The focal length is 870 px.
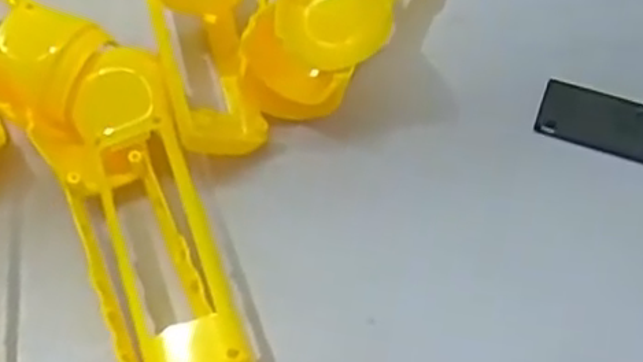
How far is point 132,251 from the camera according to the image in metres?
0.398

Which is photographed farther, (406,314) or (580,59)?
(580,59)

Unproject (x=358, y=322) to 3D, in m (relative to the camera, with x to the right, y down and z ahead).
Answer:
(0.016, 0.061, 0.378)

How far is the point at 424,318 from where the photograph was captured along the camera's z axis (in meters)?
0.375

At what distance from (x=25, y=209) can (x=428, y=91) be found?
0.652 feet

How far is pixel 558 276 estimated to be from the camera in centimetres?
37.9

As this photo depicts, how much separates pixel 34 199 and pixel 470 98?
0.698 feet

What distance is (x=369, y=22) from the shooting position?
387 millimetres

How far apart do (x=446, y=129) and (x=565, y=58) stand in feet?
0.242

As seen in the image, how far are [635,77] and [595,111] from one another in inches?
1.21

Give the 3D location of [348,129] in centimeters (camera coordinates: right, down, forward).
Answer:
(1.3, -2.4, 41.3)

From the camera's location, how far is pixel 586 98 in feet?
1.368

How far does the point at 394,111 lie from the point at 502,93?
53 mm

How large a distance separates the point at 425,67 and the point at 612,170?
101 millimetres

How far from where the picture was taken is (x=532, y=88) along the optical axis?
0.419m

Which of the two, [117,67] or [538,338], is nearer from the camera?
[538,338]

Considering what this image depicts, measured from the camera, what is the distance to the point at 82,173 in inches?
15.44

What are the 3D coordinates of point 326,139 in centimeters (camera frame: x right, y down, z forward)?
(0.3, -2.0, 41.2)

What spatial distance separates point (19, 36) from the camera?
1.330 feet

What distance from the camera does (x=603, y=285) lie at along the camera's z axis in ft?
1.231

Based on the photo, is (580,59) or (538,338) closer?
(538,338)
